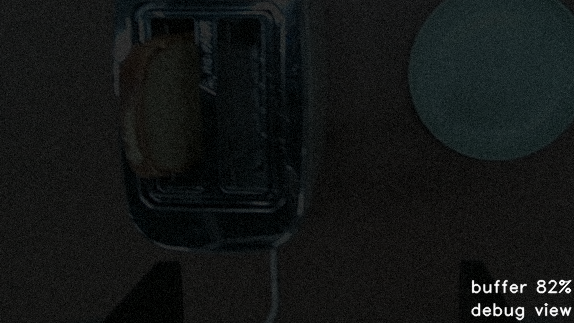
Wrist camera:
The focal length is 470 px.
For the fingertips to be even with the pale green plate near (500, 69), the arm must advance 14.9 inches.
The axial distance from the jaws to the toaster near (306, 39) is 8.5 inches.
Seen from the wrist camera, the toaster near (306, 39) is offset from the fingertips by 1.0 inches left.
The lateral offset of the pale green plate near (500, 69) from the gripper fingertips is 7.0 inches right.
